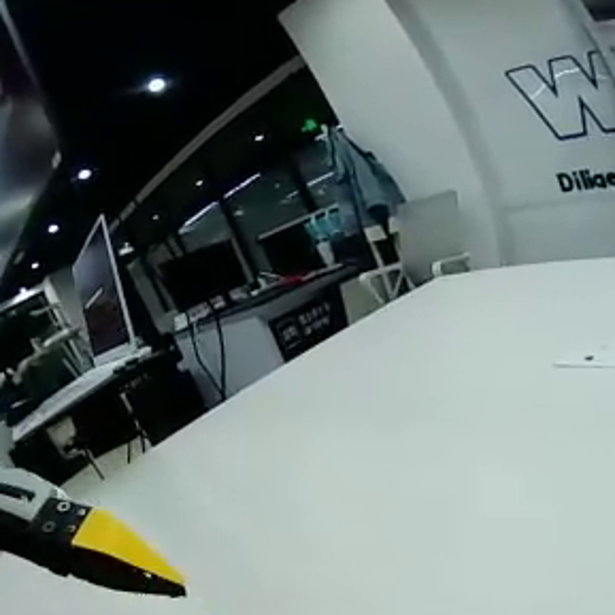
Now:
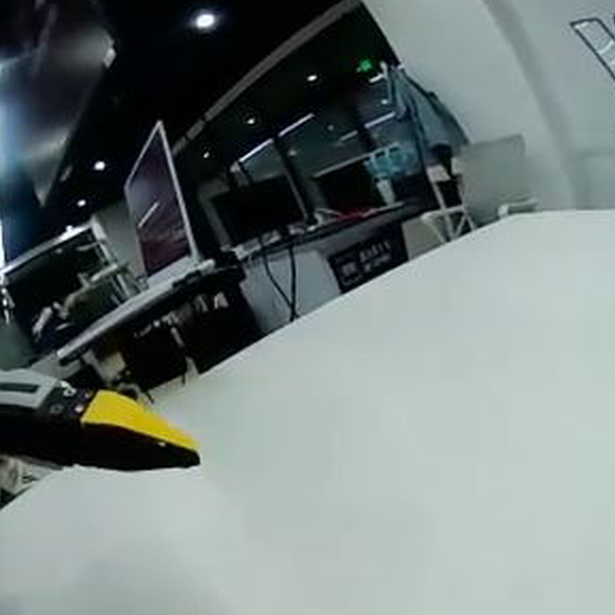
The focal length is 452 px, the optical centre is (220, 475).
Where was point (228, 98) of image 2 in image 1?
[176, 162]
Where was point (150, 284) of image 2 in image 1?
[95, 363]
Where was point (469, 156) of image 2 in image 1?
[405, 214]
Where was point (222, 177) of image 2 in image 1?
[169, 243]
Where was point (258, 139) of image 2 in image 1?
[205, 201]
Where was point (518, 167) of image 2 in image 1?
[452, 222]
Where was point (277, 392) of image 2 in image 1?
[199, 476]
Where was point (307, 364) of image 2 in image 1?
[227, 449]
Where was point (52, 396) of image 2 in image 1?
moved
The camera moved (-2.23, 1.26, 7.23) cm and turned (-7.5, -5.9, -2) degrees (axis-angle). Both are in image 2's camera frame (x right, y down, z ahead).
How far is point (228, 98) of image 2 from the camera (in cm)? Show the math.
Match in image 1: (176, 162)
Lens distortion: too large to triangulate
Depth by eye ≈ 300.6 cm
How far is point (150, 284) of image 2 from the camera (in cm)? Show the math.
Match in image 1: (95, 363)
Lens distortion: too large to triangulate
Depth by eye ≈ 84.2 cm
